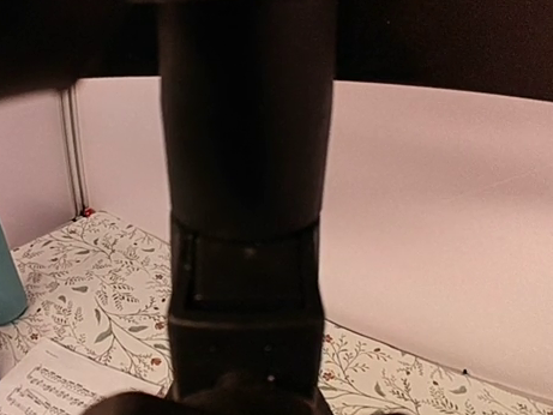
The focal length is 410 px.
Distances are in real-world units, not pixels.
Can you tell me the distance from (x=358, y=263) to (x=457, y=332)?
0.599 ft

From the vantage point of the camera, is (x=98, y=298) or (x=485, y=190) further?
(x=98, y=298)

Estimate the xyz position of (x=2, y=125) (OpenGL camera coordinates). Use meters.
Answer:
(-0.561, 0.162, -0.697)

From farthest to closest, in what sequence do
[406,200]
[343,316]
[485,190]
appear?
[343,316]
[406,200]
[485,190]

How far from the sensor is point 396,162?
1.636 ft

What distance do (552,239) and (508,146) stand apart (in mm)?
128

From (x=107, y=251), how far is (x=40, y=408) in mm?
381

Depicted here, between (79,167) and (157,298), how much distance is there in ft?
1.396

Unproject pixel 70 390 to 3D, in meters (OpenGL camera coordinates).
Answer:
(-0.265, -0.248, -0.456)

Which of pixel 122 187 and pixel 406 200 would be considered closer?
pixel 406 200

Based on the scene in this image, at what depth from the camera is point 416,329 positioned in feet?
1.868

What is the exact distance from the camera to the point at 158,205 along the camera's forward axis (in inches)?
30.90

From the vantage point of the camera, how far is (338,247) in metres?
0.593

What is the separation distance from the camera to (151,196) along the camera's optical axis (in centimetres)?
78.4

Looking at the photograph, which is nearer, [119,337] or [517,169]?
[517,169]

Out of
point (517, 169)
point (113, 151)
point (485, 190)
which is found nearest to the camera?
point (517, 169)

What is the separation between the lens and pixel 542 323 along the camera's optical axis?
0.459 metres

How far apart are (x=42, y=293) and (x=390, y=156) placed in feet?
1.985

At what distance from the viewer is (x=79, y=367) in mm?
493

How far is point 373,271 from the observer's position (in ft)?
1.886

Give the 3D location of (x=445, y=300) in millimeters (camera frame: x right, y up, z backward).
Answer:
(235, -131, -528)

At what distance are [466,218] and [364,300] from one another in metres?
0.205

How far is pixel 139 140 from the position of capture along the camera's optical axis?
74.2 cm
